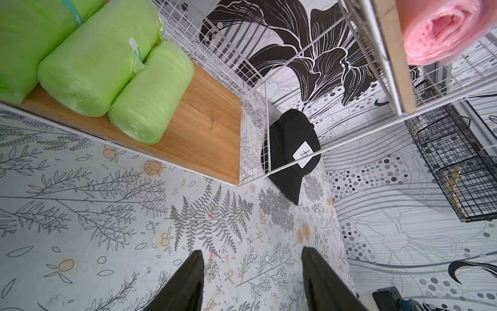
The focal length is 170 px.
In which direction, rightward or leftward from the camera, would a sideways sweep of the outer green roll @ column 142, row 109 bring it into contact with the black cap @ column 294, row 141?
Answer: rightward
Would nudging the black cap @ column 294, row 141 a little to the right in the camera's view make the gap between the black cap @ column 294, row 141 and the gripper larger or smaller?
Answer: larger
